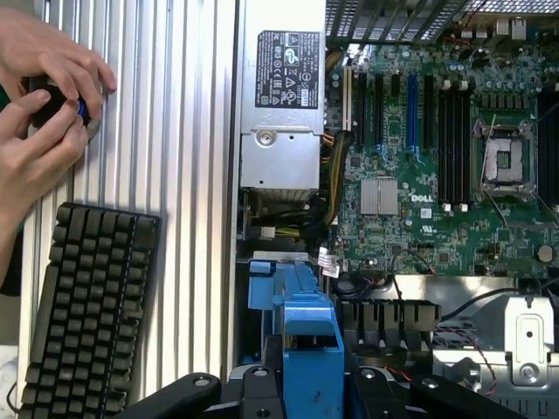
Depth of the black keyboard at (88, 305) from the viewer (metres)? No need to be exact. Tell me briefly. About 0.39m from the camera.
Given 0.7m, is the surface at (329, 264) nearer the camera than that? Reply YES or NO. YES
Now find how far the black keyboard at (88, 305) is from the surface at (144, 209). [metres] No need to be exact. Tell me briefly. My estimate is 0.13m.
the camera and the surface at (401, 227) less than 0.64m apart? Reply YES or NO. YES
